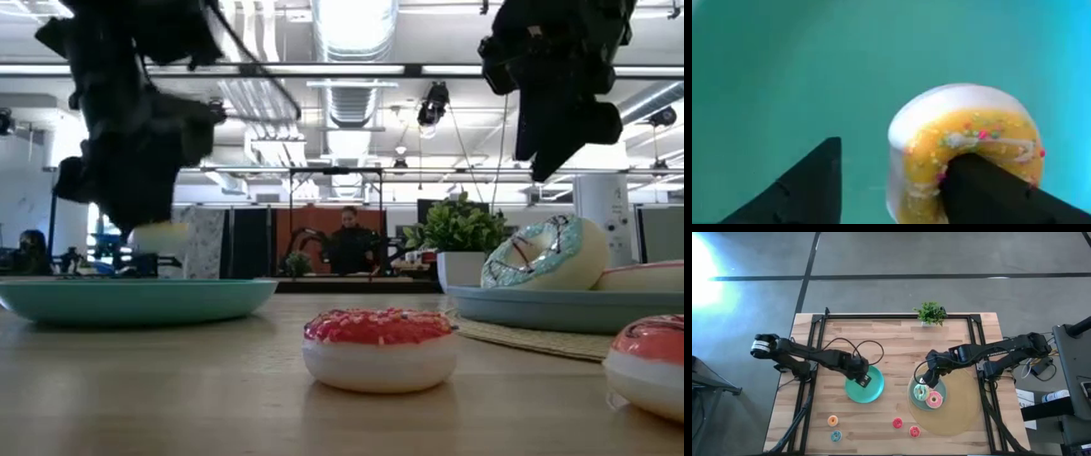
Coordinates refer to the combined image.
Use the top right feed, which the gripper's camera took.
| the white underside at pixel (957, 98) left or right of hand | right |
